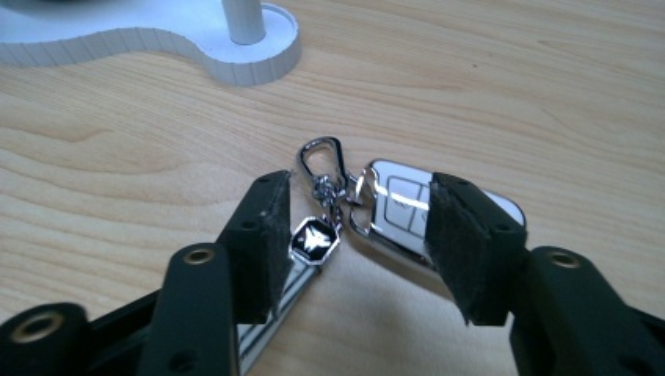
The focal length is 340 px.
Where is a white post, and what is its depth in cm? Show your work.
Position in the image: (245, 27)
Opposite edges: (228, 23), (260, 17)
Size in the image = √((260 − 228)² + (23 − 17)²) = 33 px
Actual size ≈ 1.8 cm
Depth = focal length × actual size ÷ size in the image = 340 × 1.8 ÷ 33 = 18.5 cm
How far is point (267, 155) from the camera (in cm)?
16.5
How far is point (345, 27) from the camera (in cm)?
21.9
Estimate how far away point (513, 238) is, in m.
0.070
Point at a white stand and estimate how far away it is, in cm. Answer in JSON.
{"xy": [57, 33], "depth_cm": 19.2}
